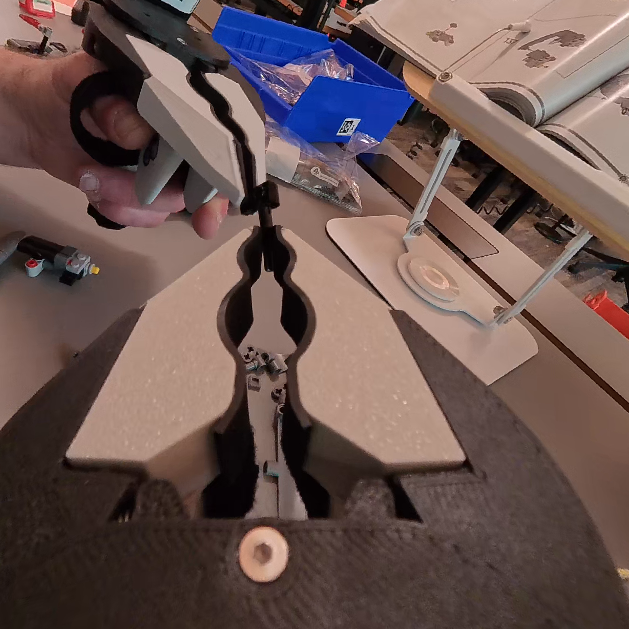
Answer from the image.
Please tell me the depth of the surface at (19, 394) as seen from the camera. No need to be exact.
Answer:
The camera is 20 cm from the surface at (19, 394).
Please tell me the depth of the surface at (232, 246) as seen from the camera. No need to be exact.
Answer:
The camera is 11 cm from the surface at (232, 246).
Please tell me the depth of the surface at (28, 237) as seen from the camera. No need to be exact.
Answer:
The camera is 24 cm from the surface at (28, 237).
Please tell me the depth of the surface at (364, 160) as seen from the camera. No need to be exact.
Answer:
The camera is 65 cm from the surface at (364, 160).
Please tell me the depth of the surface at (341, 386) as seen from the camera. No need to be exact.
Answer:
The camera is 8 cm from the surface at (341, 386).
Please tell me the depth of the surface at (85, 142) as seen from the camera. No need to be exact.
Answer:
The camera is 18 cm from the surface at (85, 142).
